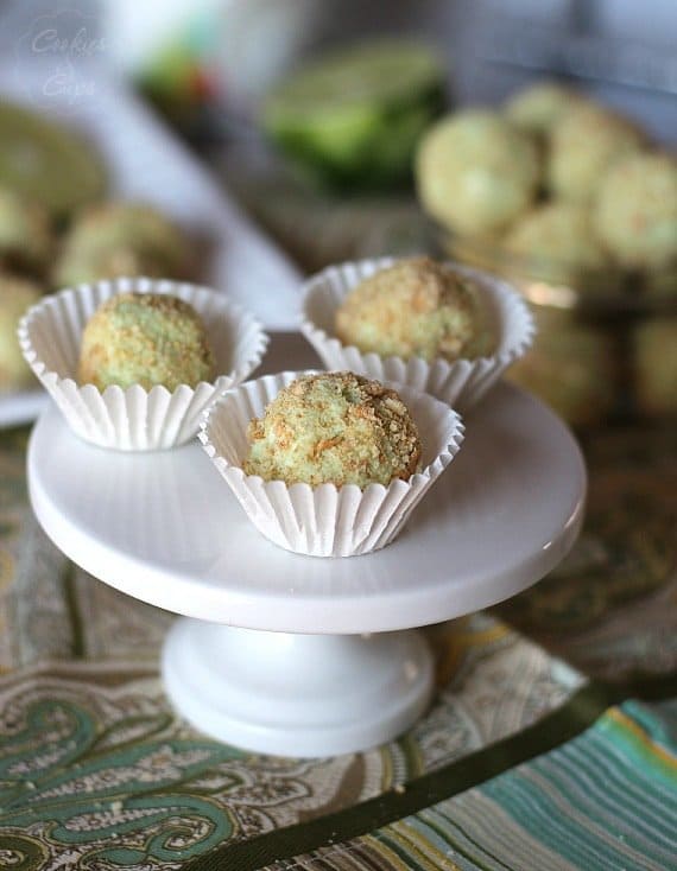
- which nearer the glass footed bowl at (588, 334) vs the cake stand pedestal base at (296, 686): the cake stand pedestal base
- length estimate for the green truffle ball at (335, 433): 3.8 cm
